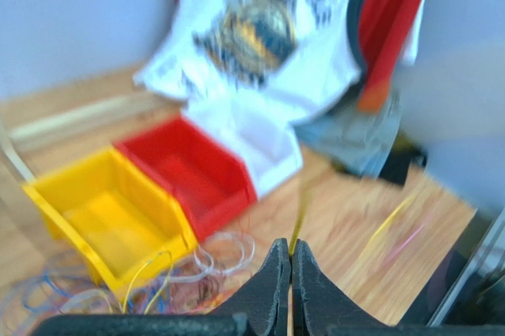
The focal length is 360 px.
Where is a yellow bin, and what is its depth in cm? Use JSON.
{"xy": [107, 211], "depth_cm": 51.7}
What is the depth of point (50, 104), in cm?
61.9
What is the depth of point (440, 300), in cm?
57.5
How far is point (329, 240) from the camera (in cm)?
58.8
